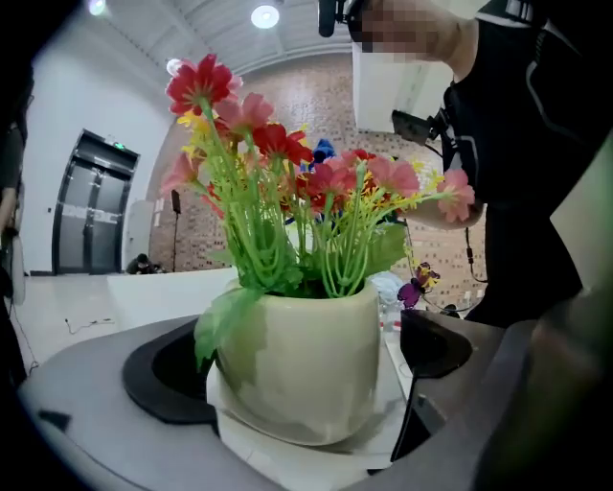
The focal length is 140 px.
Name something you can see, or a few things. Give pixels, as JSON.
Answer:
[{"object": "flower pot", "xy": [307, 364]}]

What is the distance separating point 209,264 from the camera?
6.272 ft

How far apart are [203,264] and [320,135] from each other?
99.16 inches

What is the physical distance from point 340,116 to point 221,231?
2.36m

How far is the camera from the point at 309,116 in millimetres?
1732

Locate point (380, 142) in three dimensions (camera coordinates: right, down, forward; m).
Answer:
(0.883, -1.291, 1.512)

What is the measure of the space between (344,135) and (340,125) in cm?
20.9

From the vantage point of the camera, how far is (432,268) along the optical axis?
1325 millimetres

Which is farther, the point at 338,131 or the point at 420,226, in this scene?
the point at 338,131

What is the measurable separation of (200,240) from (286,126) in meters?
2.19

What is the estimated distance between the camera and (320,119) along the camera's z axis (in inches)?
66.77

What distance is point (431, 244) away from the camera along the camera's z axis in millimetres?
1345

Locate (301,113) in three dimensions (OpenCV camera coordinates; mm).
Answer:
(-146, -1990, 1766)

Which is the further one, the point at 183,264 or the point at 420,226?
the point at 183,264

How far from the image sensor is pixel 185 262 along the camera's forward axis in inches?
79.92

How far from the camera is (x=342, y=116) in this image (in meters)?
1.63

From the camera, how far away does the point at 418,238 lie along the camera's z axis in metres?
1.38
